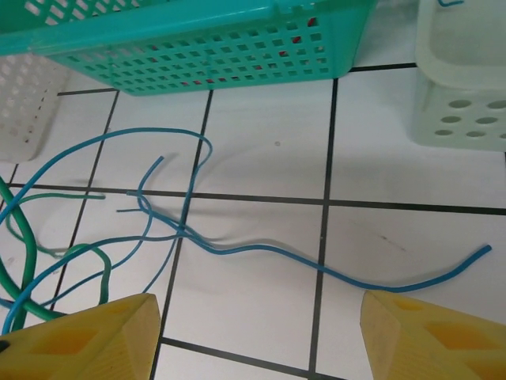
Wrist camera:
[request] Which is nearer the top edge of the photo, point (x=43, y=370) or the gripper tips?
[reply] the gripper tips
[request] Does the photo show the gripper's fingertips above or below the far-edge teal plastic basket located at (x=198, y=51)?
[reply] below
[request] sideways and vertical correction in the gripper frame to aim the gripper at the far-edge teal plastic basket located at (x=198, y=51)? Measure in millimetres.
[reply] 36 mm left, 65 mm up
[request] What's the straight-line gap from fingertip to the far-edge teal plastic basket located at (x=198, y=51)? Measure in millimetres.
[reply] about 157 mm
